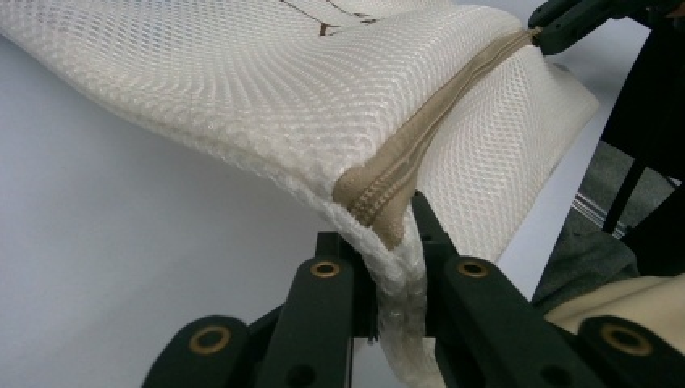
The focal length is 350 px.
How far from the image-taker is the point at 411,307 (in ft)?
0.252

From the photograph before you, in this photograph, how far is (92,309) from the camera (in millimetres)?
115

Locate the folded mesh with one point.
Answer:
(396, 274)

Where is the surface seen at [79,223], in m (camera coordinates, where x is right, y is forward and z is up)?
(-0.097, 0.128, -0.011)

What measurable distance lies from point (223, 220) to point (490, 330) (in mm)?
116

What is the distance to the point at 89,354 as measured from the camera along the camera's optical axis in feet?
0.356

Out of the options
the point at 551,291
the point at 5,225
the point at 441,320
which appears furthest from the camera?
the point at 551,291

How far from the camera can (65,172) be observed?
0.138 metres

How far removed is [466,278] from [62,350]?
122 mm

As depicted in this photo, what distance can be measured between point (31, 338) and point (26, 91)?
111 mm

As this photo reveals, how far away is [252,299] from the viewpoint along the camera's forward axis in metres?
0.129

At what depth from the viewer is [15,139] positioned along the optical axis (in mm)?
140

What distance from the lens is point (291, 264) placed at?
0.470 ft

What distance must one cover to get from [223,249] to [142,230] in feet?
0.101

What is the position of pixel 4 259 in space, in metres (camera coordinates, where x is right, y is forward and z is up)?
(-0.113, 0.117, -0.022)

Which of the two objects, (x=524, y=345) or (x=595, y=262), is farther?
(x=595, y=262)

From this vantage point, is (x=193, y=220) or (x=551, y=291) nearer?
(x=193, y=220)

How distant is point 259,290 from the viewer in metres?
0.132
